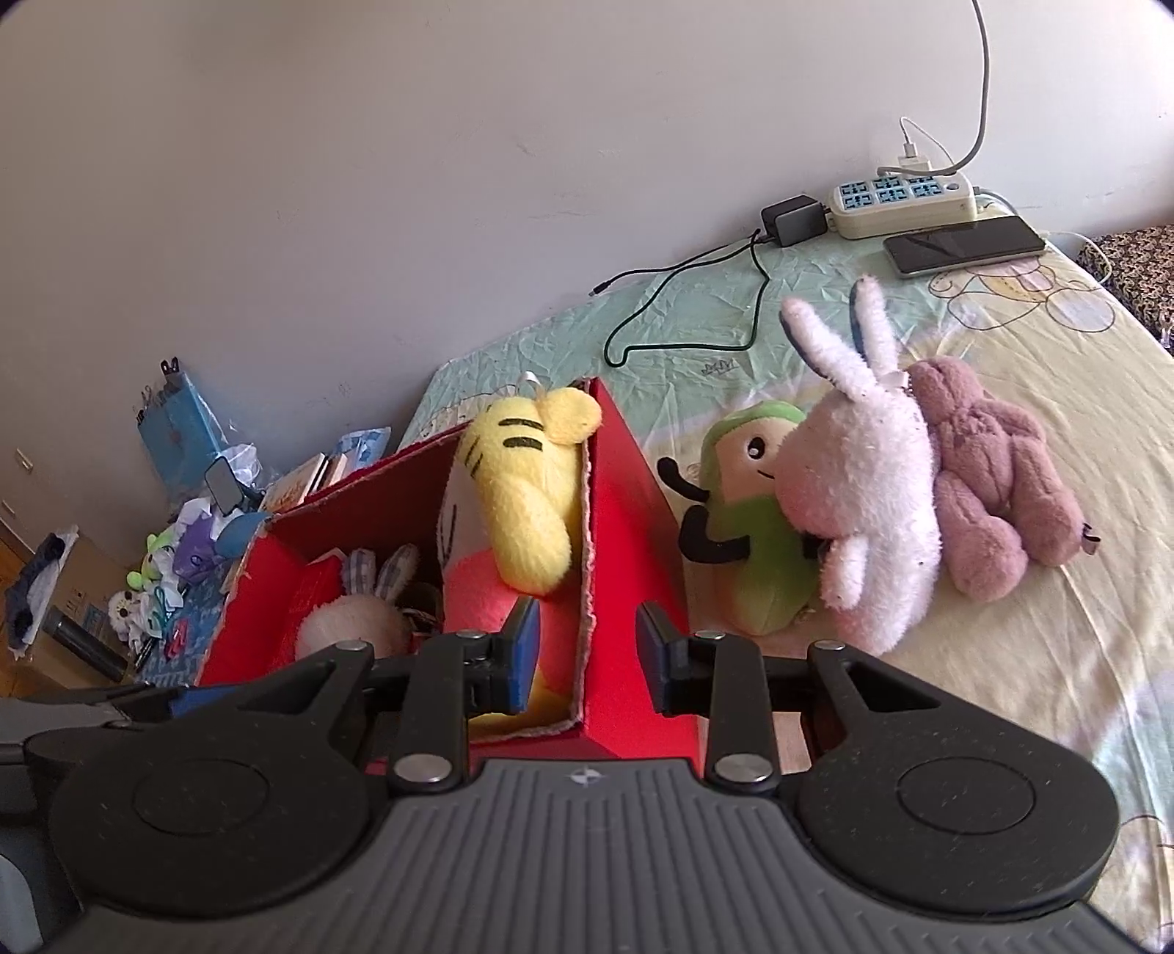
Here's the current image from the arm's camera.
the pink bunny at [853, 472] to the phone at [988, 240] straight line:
412 millimeters.
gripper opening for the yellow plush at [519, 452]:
46 millimeters.
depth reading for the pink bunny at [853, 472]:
204 millimeters.
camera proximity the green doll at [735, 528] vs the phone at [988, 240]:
The green doll.
